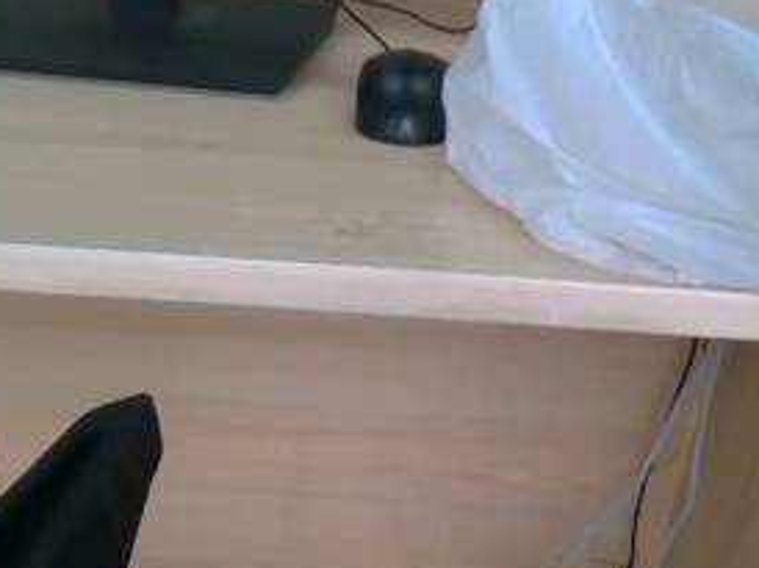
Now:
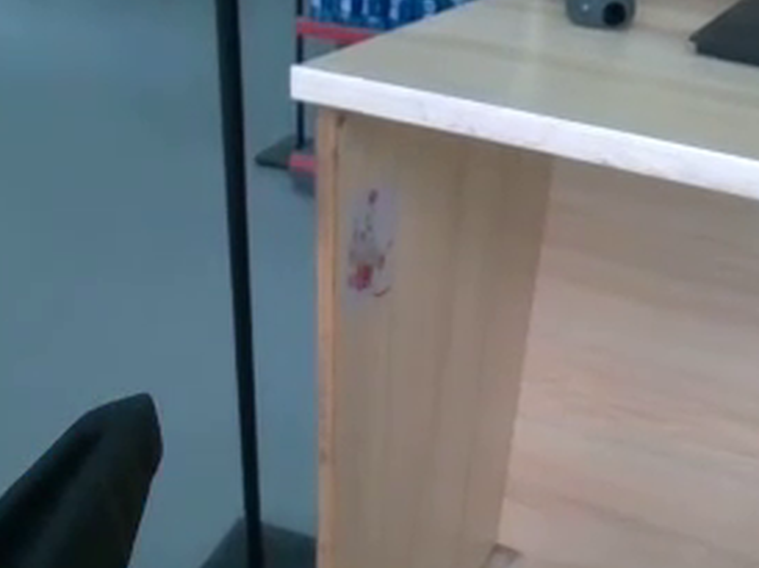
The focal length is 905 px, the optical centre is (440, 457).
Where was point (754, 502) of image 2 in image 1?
[278, 510]
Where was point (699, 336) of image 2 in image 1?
[151, 354]
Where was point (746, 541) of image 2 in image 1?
[286, 550]
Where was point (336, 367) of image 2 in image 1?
out of view
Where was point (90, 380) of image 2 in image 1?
out of view
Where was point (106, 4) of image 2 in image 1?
out of view
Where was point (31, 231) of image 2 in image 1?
out of view
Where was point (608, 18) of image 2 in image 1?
out of view
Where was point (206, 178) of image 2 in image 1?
out of view
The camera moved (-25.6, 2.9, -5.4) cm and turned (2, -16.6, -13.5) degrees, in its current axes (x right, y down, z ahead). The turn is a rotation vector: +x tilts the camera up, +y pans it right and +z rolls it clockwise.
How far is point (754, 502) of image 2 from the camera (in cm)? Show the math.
In image 1: (278, 510)
Lens distortion: small
Without the rotation = (278, 510) rotated by (-2, 16.6, 13.5) degrees = (528, 533)
Disparity in x = 528 - 754 = -226 px
Pixels from centre = 528 - 440 = 88 px
Depth = (focal length * move right - pixels from centre * move ahead) / disparity = (905 * (-25.6) - 88 * (-5.4)) / (-226) = (-23168 - (-475.2)) / (-226) = -22692.8 / (-226) = 100.4 cm
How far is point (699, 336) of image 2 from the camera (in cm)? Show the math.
In image 1: (151, 354)
Lens distortion: small
Without the rotation = (151, 354) rotated by (-2, 16.6, 13.5) degrees = (447, 358)
Disparity in x = 447 - 699 = -252 px
Pixels from centre = 447 - 440 = 7 px
Depth = (focal length * move right - pixels from centre * move ahead) / disparity = (905 * (-25.6) - 7 * (-5.4)) / (-252) = (-23168 - (-37.8)) / (-252) = -23130.2 / (-252) = 91.8 cm
